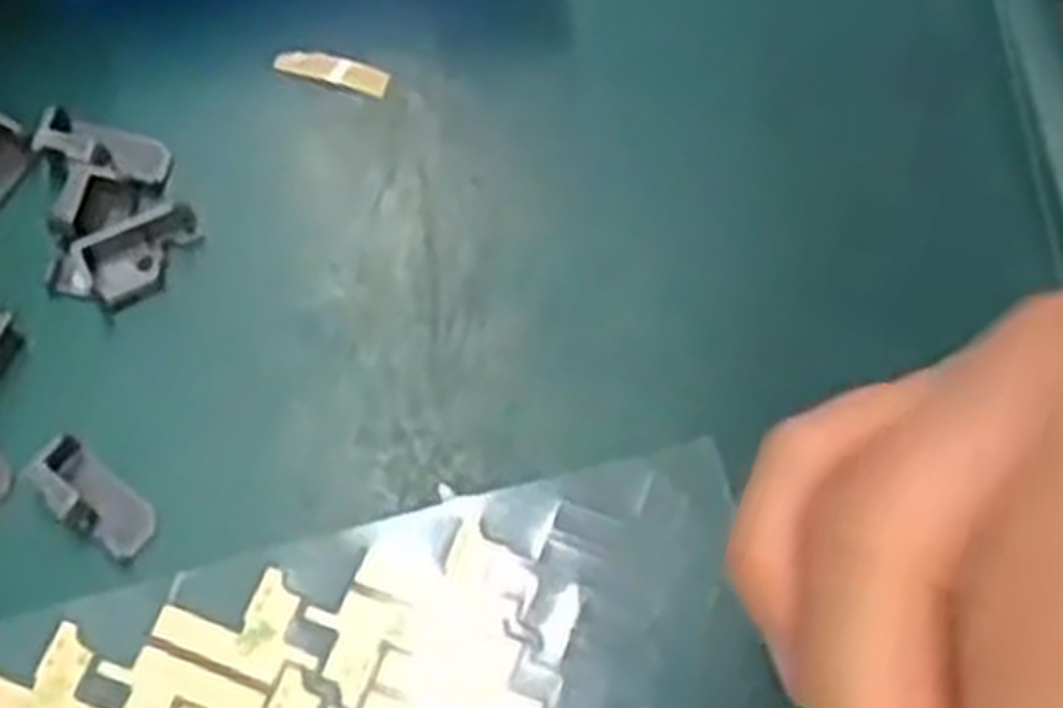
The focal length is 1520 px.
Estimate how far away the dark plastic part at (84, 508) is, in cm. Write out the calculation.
Opposite edges: (38, 455), (144, 551)
Physical span ≈ 2.4 cm
Span in pixels = √((144 − 38)² + (551 − 455)²) = 143 px
Distance from the camera = focal length × physical span / span in pixels = 1520 × 2.4 / 143 = 25.5 cm
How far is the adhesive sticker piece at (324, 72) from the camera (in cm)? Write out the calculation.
Opposite edges: (274, 59), (390, 88)
Physical span ≈ 2.3 cm
Span in pixels = √((390 − 274)² + (88 − 59)²) = 120 px
Distance from the camera = focal length × physical span / span in pixels = 1520 × 2.3 / 120 = 29.1 cm
